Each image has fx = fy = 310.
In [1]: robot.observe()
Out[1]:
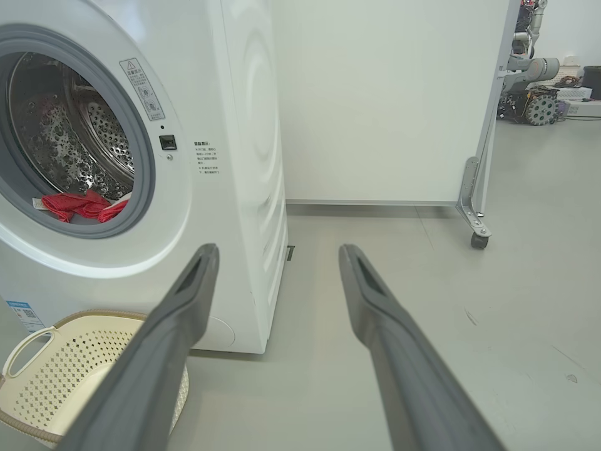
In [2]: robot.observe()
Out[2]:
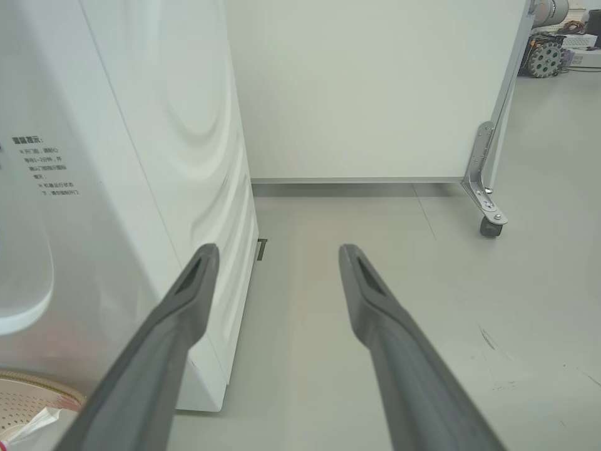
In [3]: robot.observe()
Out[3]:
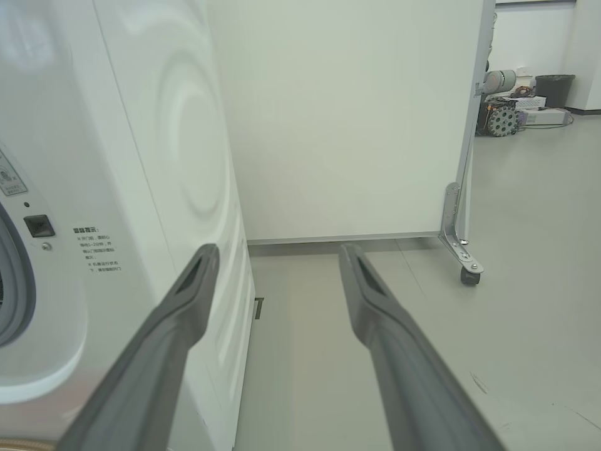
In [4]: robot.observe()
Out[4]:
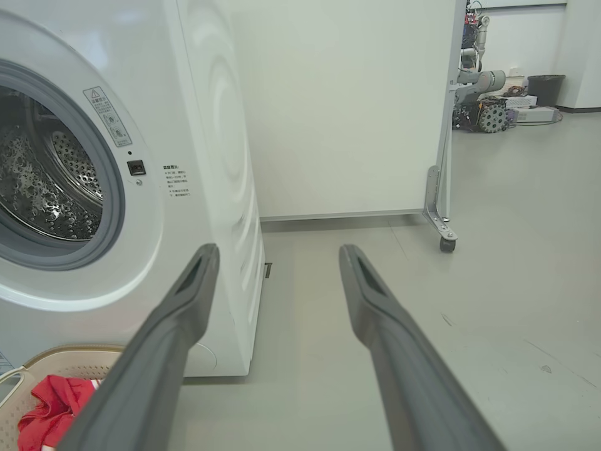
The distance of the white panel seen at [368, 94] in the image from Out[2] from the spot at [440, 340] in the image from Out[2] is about 568 mm.
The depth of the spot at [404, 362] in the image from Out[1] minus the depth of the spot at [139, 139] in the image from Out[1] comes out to -353 mm.
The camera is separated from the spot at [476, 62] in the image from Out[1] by 903 mm.
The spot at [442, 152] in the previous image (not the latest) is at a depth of 873 mm.
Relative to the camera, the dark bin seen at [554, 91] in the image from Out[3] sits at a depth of 2673 mm.
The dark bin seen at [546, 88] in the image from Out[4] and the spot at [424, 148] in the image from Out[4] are 2594 mm apart.
